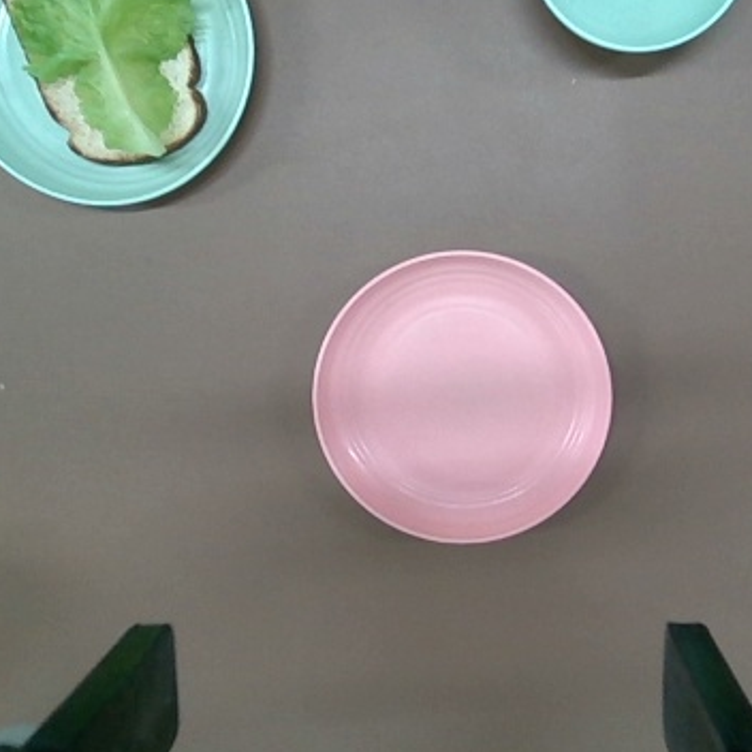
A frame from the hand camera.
Question: If the gripper moves 0.7 meters in the direction it points, is it still short of the pink plate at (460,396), or not?
Answer: no

